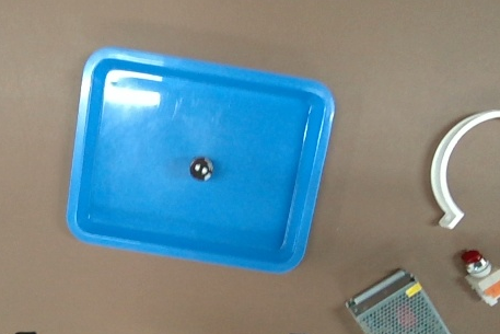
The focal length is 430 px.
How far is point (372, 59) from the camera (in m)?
0.58
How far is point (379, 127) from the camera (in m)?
0.59
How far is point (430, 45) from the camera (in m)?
0.57
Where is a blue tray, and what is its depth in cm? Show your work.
Pixel: (89, 148)
Endpoints: (74, 141), (319, 181)
Apparent size = √((319 - 74)² + (181 - 141)²) = 248 px
Physical size ≈ 33.5 cm
Depth = focal length × physical size / apparent size = 430 × 33.5 / 248 = 58.1 cm
